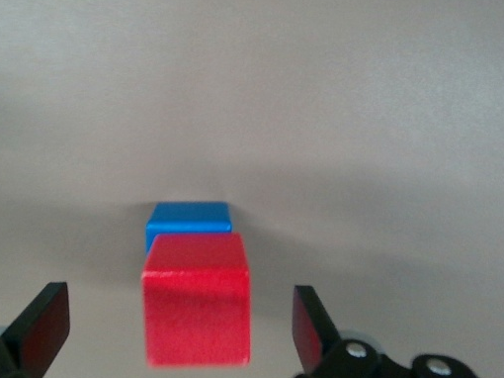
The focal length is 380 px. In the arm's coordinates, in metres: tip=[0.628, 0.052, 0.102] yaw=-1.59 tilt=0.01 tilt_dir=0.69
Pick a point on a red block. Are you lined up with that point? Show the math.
Red block: pixel (197, 313)
Going straight down, the gripper lands at: (185, 285)
Gap right in the image: about 0.005 m
Gap up in the image: about -0.013 m
Image right, in the arm's axes = (cos(yaw), sin(yaw)) = (cos(-1.59), sin(-1.59)) = (-0.019, -1.000)
Image up, in the arm's axes = (-sin(yaw), cos(yaw)) = (1.000, -0.019)
Move = gap right * image right + gap up * image up = 0.005 * (-0.019, -1.000) + (-0.013) * (1.000, -0.019) = (-0.013, -0.005) m
Goal = tip + move = (0.628, 0.052) + (-0.013, -0.005) = (0.615, 0.047) m
Distance to move = sqrt((-0.013)^2 + (-0.005)^2) = 0.014 m
Lined up (within 0.02 m)? 0.014 < 0.02, so yes
